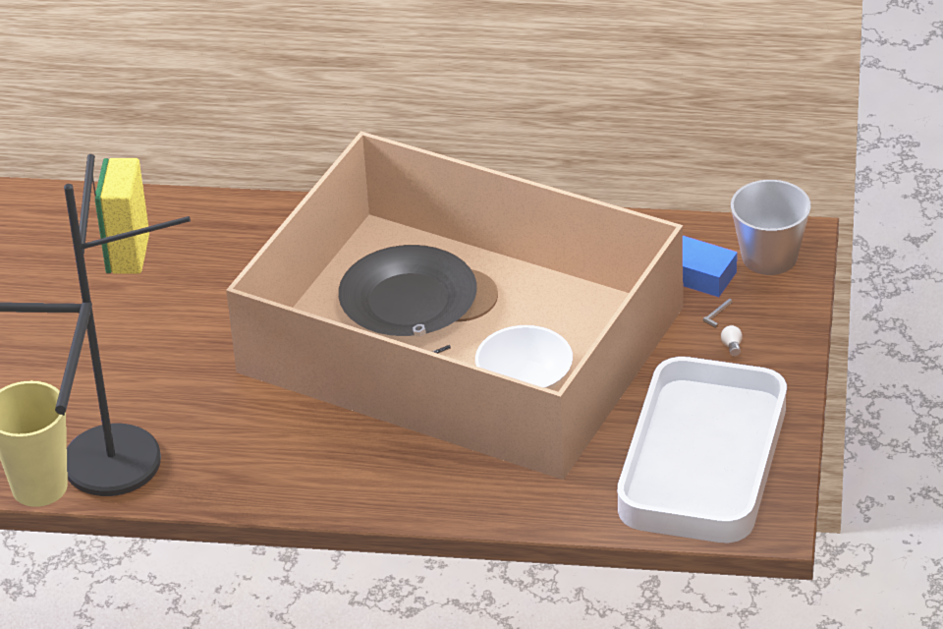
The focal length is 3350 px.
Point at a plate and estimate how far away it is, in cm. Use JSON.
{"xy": [407, 290], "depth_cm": 374.4}
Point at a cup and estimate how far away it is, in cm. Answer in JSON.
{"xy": [770, 224], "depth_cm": 378.5}
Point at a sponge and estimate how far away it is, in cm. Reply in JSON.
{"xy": [122, 214], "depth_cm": 348.7}
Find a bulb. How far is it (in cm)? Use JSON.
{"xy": [732, 339], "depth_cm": 364.8}
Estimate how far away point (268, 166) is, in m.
4.329
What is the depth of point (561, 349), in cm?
363.5
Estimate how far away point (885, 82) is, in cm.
539.2
